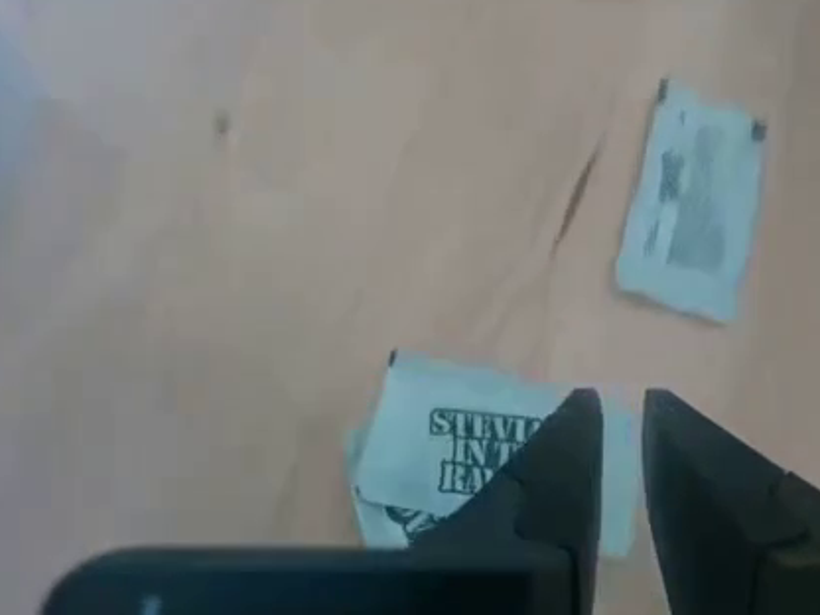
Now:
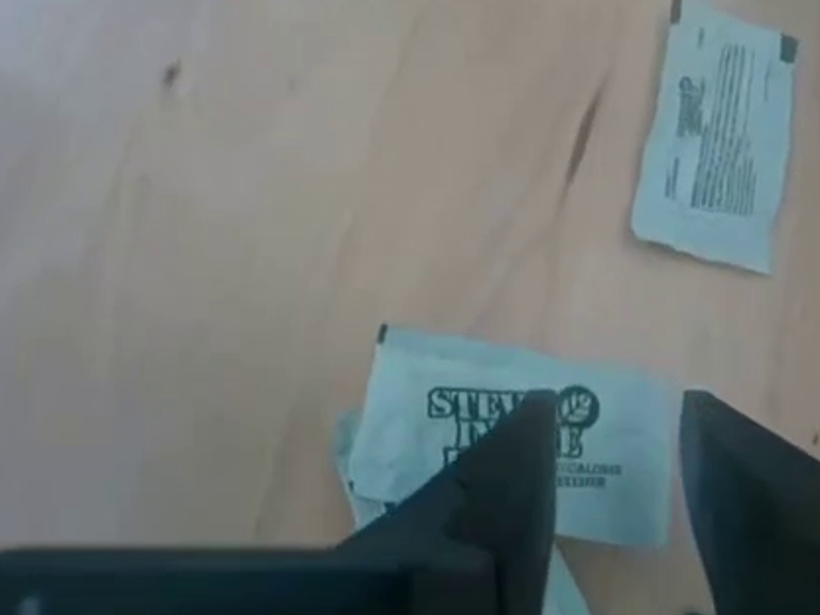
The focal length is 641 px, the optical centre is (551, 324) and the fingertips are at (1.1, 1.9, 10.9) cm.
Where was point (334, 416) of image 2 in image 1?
[342, 432]
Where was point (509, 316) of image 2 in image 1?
[503, 349]
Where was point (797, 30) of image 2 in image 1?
[767, 118]
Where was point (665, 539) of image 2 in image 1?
[628, 552]
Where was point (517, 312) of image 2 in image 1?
[511, 345]
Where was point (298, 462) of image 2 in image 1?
[310, 470]
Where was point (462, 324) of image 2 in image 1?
[461, 354]
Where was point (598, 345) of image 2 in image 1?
[580, 378]
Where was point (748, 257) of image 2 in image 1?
[715, 309]
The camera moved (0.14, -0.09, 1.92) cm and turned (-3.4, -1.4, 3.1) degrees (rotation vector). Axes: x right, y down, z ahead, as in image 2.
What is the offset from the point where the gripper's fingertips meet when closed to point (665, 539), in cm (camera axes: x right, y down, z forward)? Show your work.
Match in image 1: (628, 552)
Lens distortion: small
Without the rotation = (628, 552) rotated by (3.4, 1.4, -3.1) degrees = (653, 506)
Parallax in y = 506 - 539 = -33 px
Pixels from centre = 506 - 324 = 182 px
Depth = (focal length * move down - pixels from centre * move ahead) / parallax = (641 * (-0.09) - 182 * 1.92) / (-33) = (-57.69 - 349.44) / (-33) = -407.13 / (-33) = 12.3 cm
Right of the camera = (x - centre x) * depth / focal length = (665 - 551) * 12.3 / 641 = 2.2 cm
Down from the camera = (y - centre y) * depth / focal length = (539 - 324) * 12.3 / 641 = 4.1 cm
From the fingertips = (right, down, depth) - fingertips = (2.2, 4.1, 12.3) - (1.1, 1.9, 10.9) = (1.1, 2.2, 1.4) cm
Between the fingers? no
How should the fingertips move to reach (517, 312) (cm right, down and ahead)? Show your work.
Match in image 1: (511, 345)
Lens distortion: small
Without the rotation = (511, 345) rotated by (3.4, 1.4, -3.1) degrees = (527, 309)
Parallax in x = 527 - 517 = 10 px
Pixels from centre = 527 - 551 = -24 px
Depth = (focal length * move right - pixels from centre * move ahead) / parallax = (641 * 0.14 - (-24) * 1.92) / 10 = (89.74 - (-46.08)) / 10 = 135.82 / 10 = 13.6 cm
Right of the camera = (x - centre x) * depth / focal length = (517 - 551) * 13.6 / 641 = -0.7 cm
Down from the camera = (y - centre y) * depth / focal length = (312 - 324) * 13.6 / 641 = -0.3 cm
From the fingertips = (right, down, depth) - fingertips = (-0.7, -0.3, 13.6) - (1.1, 1.9, 10.9) = (-1.8, -2.2, 2.7) cm
Between the fingers? no
